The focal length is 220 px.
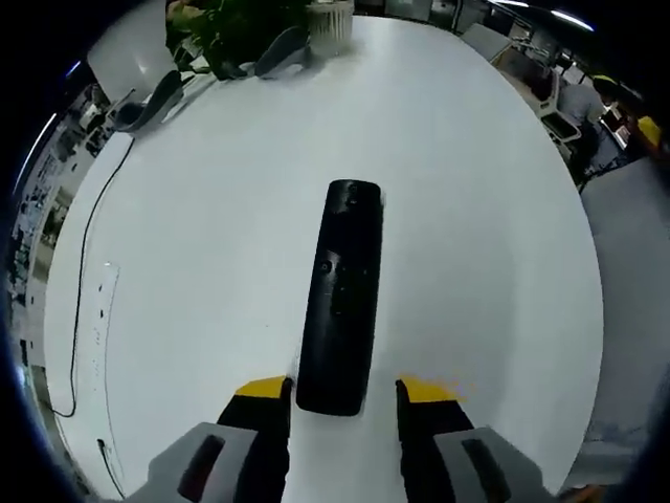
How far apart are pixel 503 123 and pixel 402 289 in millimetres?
304

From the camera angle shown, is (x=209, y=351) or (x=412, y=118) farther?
(x=412, y=118)

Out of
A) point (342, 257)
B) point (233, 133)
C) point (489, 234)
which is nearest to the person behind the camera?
point (342, 257)

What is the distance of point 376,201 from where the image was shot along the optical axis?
141 mm

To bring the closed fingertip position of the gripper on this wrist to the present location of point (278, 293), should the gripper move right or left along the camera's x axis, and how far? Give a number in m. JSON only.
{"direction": "left", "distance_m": 0.042}

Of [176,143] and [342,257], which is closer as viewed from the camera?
[342,257]

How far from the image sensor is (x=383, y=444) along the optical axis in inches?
4.32

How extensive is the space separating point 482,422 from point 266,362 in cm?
16.0

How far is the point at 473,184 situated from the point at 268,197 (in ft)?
0.586

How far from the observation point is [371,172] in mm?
168

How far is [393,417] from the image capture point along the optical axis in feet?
0.379

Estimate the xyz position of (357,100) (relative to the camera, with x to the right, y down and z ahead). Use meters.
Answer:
(0.013, -0.198, 0.205)

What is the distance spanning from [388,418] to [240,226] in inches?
6.76

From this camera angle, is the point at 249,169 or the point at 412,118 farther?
the point at 412,118

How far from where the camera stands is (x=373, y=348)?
0.129m

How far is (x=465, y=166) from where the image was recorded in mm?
174

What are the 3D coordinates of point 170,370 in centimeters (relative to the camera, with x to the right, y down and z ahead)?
(-14.1, 8.1, 12.1)

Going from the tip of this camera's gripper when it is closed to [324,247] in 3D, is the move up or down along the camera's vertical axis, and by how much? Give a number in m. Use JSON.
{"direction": "up", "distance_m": 0.063}

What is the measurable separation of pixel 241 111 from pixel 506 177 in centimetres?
32.1

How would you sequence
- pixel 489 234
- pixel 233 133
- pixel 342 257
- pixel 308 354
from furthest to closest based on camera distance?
pixel 233 133 > pixel 489 234 > pixel 342 257 > pixel 308 354

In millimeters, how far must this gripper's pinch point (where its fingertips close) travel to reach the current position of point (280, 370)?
42

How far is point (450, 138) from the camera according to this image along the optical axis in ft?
0.610

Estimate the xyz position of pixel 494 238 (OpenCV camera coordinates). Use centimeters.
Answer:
(12.1, -2.5, 15.1)

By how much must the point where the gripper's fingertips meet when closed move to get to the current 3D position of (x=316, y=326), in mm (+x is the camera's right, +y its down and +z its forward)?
(-13, -21, -12)

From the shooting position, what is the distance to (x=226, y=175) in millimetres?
172

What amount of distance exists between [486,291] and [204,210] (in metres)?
0.238

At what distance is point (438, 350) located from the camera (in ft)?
0.420
